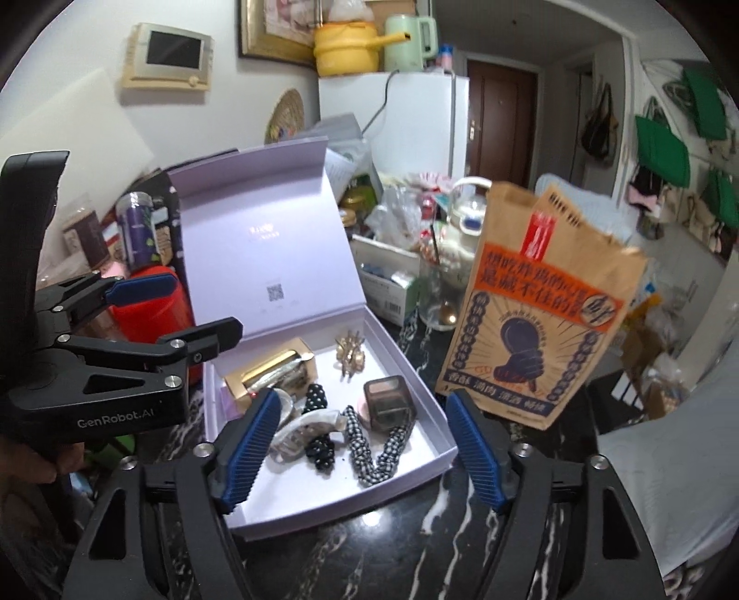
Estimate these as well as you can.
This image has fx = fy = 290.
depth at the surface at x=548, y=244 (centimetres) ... 18
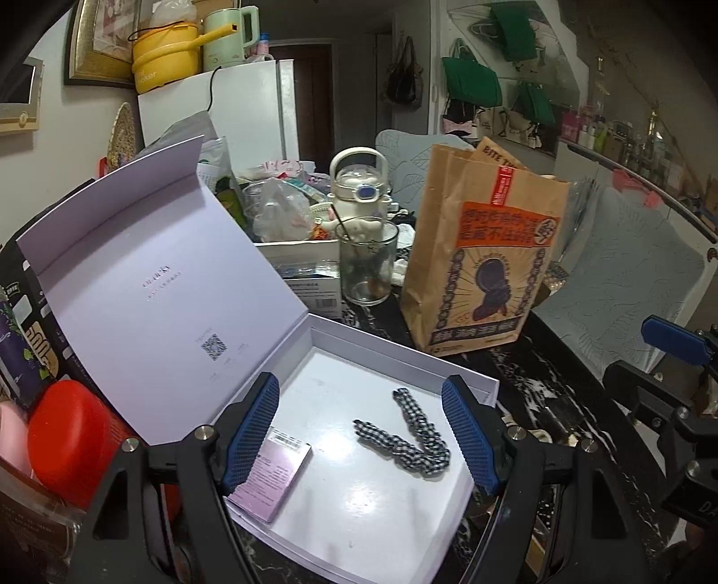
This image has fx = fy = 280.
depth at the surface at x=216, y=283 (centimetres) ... 25
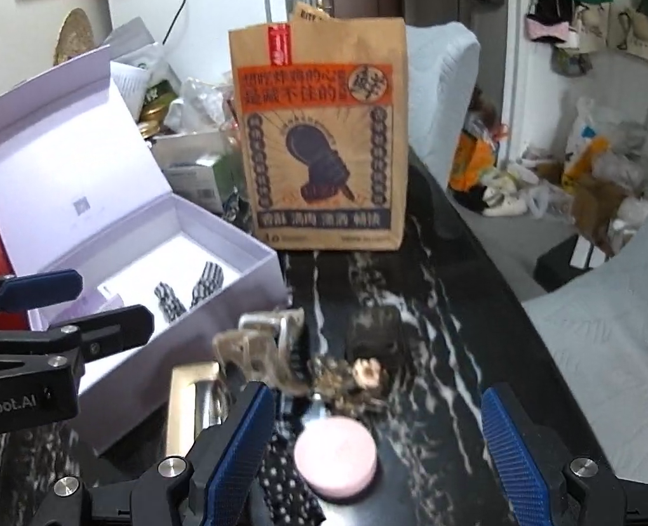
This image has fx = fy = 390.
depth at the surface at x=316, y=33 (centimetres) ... 28
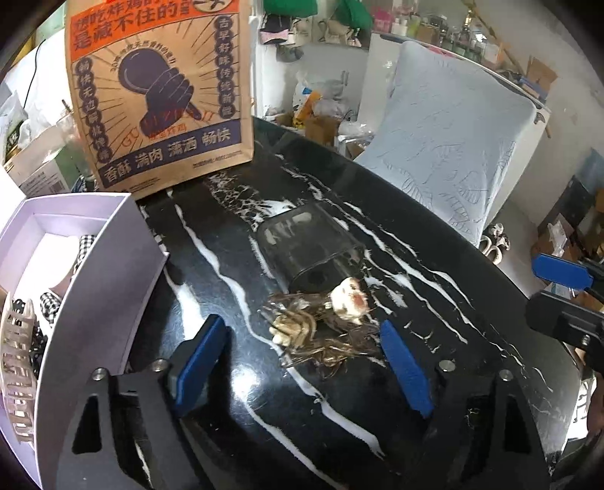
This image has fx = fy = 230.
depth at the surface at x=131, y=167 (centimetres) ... 15
